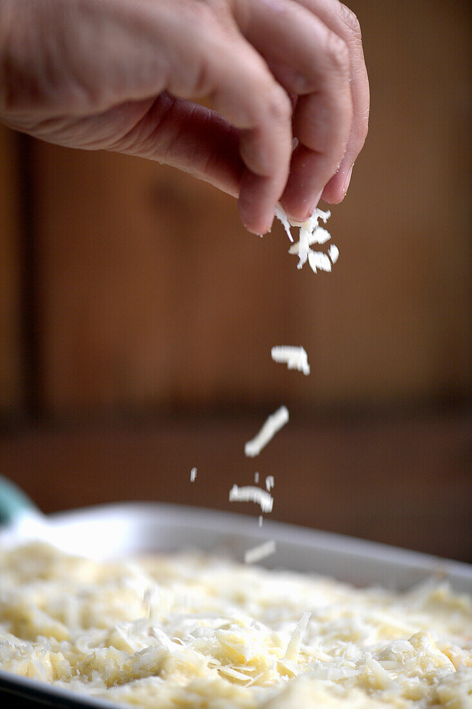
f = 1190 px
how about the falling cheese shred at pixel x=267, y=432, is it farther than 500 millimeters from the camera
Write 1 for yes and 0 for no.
0
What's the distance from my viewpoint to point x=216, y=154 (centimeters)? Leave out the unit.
33.4
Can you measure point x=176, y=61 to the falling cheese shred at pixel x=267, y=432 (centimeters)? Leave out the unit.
12.4
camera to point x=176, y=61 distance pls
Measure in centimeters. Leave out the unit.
28.7
